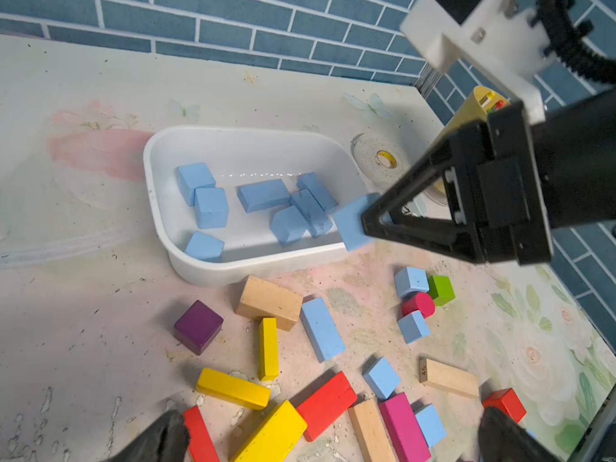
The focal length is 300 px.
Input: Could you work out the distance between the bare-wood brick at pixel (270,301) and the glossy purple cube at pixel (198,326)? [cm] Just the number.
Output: 6.6
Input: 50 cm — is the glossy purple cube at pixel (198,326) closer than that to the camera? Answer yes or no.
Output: yes
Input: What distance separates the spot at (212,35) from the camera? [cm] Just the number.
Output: 51.2
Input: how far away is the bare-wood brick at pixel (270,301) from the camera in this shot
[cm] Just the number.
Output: 29.7
